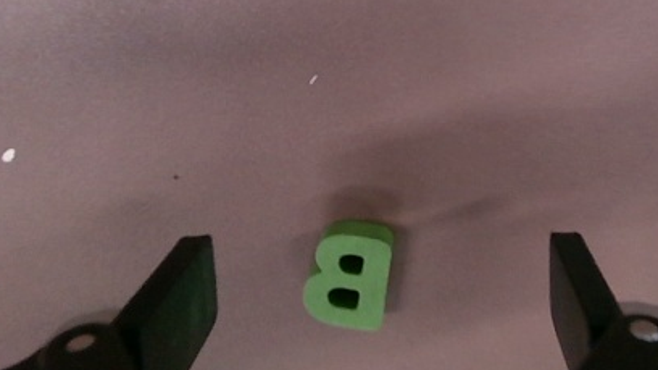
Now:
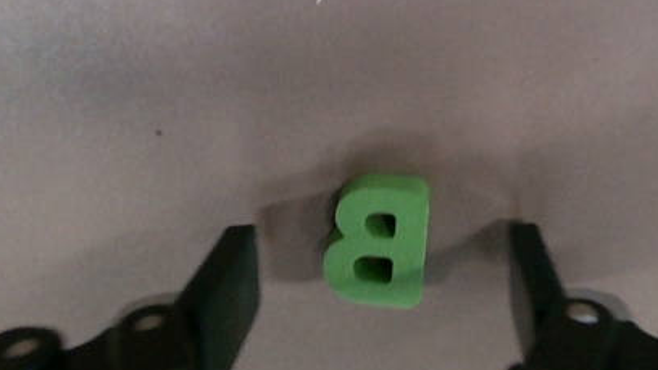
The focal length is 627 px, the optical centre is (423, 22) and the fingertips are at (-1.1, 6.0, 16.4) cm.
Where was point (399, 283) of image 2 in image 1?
[363, 310]
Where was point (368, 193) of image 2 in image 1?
[342, 238]
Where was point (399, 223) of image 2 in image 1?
[366, 264]
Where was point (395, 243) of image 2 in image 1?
[362, 279]
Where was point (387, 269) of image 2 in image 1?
[354, 299]
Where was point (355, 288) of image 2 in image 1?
[329, 311]
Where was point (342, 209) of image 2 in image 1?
[321, 248]
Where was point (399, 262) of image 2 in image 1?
[364, 294]
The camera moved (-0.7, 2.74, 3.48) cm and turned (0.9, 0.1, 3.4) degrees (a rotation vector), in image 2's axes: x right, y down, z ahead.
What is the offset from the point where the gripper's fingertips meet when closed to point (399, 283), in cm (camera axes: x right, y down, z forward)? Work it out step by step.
Match in image 1: (363, 310)
Lens distortion: small
Corrected for the turn = (363, 310) rotated by (-0.9, -0.1, -3.4) degrees = (379, 325)
Parallax in y = 325 - 283 = 42 px
Pixels from centre = 325 - 22 = 303 px
Depth = (focal length · move down - pixels from centre · move ahead) / parallax = (627 · 2.74 - 303 · 3.48) / 42 = (1717.98 - 1054.44) / 42 = 663.54 / 42 = 15.8 cm
Right of the camera = (x - centre x) · depth / focal length = (399 - 423) · 15.8 / 627 = -0.6 cm
Down from the camera = (y - centre y) · depth / focal length = (283 - 22) · 15.8 / 627 = 6.6 cm
Offset = (right, down, depth) - fingertips = (-0.6, 6.6, 15.8) - (-1.1, 6.0, 16.4) = (0.5, 0.6, -0.6) cm
Between the fingers? yes
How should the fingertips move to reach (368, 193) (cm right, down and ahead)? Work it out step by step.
Match in image 1: (342, 238)
Lens distortion: small
Corrected for the turn = (342, 238) rotated by (-0.9, -0.1, -3.4) degrees = (354, 254)
Parallax in y = 254 - 193 = 61 px
Pixels from centre = 254 - 22 = 232 px
Depth = (focal length · move down - pixels from centre · move ahead) / parallax = (627 · 2.74 - 232 · 3.48) / 61 = (1717.98 - 807.36) / 61 = 910.62 / 61 = 14.9 cm
Right of the camera = (x - centre x) · depth / focal length = (368 - 423) · 14.9 / 627 = -1.3 cm
Down from the camera = (y - centre y) · depth / focal length = (193 - 22) · 14.9 / 627 = 4.1 cm
Offset = (right, down, depth) - fingertips = (-1.3, 4.1, 14.9) - (-1.1, 6.0, 16.4) = (-0.2, -1.9, -1.5) cm
Between the fingers? no
